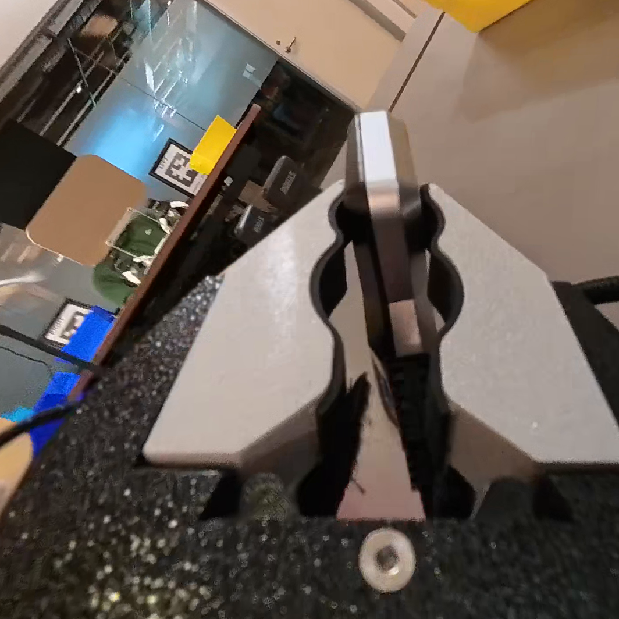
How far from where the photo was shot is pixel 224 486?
6.9cm

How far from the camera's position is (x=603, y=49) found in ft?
0.786

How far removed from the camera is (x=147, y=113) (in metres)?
3.797

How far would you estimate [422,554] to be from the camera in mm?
54

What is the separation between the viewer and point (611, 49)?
0.764 feet

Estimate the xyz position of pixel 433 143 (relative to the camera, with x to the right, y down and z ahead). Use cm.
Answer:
(12.0, -16.0, 41.5)

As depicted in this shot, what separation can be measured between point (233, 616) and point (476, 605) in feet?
0.078

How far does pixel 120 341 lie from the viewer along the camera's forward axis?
1806 mm

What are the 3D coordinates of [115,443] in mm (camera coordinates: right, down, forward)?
(-25, 17, 74)

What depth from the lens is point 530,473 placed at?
0.063 metres

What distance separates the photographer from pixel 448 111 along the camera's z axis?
41.6 centimetres

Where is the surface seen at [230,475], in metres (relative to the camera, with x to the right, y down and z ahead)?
(-0.009, 0.021, 0.069)

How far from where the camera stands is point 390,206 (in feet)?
0.352
